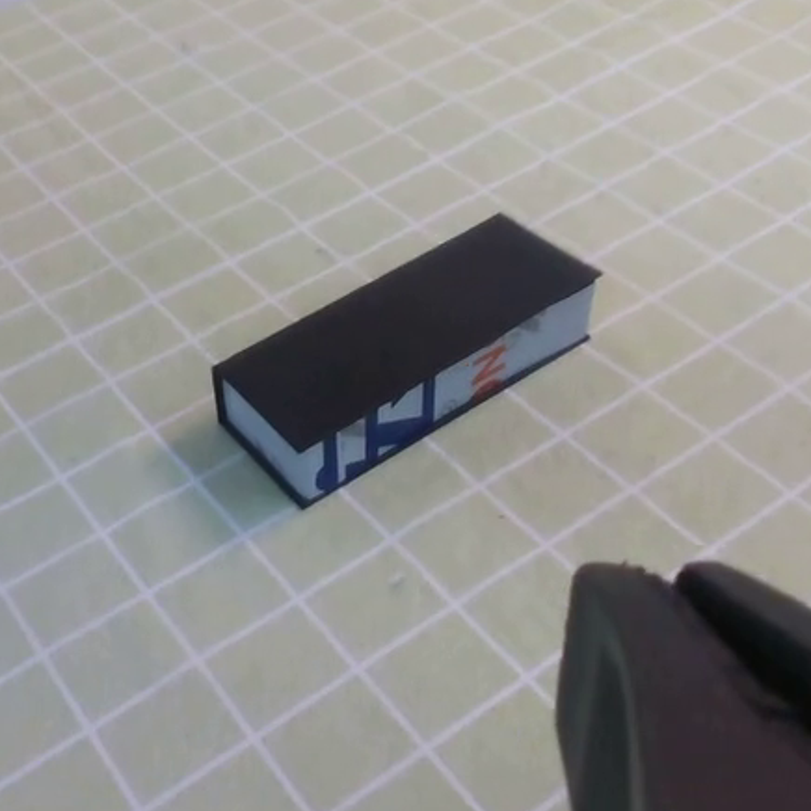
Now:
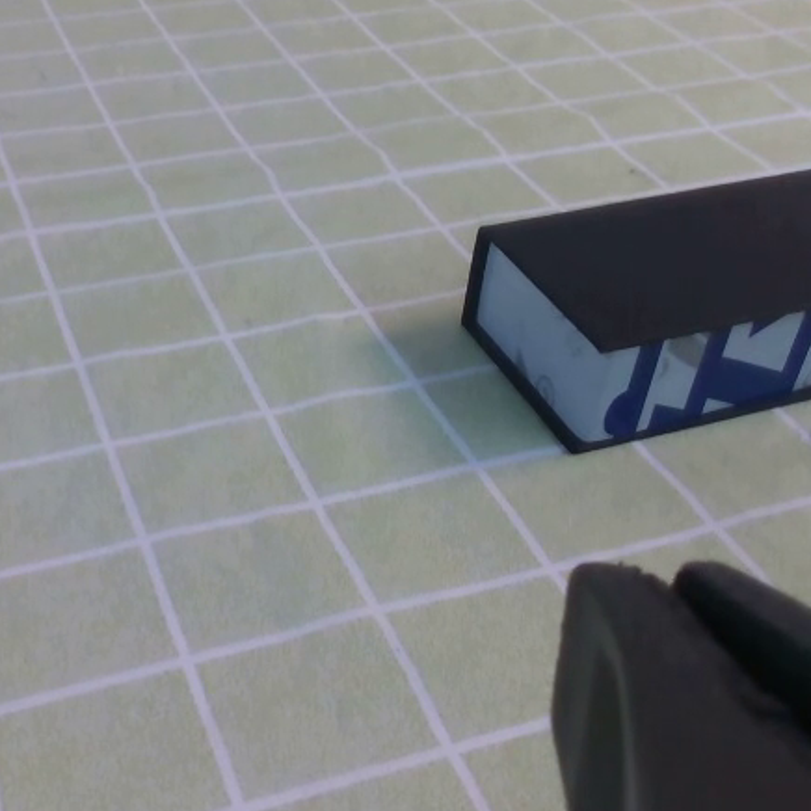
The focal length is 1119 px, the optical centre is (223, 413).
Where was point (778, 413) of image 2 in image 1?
[426, 441]
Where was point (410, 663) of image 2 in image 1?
[222, 690]
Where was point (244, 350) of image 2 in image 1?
[75, 485]
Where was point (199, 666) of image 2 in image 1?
[98, 731]
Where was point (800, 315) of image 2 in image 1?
[420, 384]
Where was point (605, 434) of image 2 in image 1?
[319, 490]
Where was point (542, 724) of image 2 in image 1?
[304, 706]
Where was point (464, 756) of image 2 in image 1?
[262, 739]
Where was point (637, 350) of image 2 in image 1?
[320, 444]
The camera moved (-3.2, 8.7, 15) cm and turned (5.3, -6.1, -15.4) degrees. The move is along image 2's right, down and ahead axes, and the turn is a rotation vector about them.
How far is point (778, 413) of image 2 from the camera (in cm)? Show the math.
In image 1: (426, 441)
Lens distortion: small
Without the rotation = (426, 441) rotated by (-5.3, 6.1, 15.4) degrees = (523, 617)
Disparity in x = 523 − 778 = -255 px
Pixels from centre = 523 − 223 = 300 px
Depth = (focal length × move right − pixels from centre × move ahead) ÷ disparity = (1119 × (-3.2) − 300 × 15) ÷ (-255) = (-3580.8 − 4500) ÷ (-255) = -8080.8 ÷ (-255) = 31.7 cm
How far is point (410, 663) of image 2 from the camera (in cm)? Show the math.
In image 1: (222, 690)
Lens distortion: small
Without the rotation = (222, 690) rotated by (-5.3, 6.1, 15.4) degrees = (252, 808)
Disparity in x = 252 − 410 = -158 px
Pixels from centre = 252 − 223 = 29 px
Depth = (focal length × move right − pixels from centre × move ahead) ÷ disparity = (1119 × (-3.2) − 29 × 15) ÷ (-158) = (-3580.8 − 435) ÷ (-158) = -4015.8 ÷ (-158) = 25.4 cm
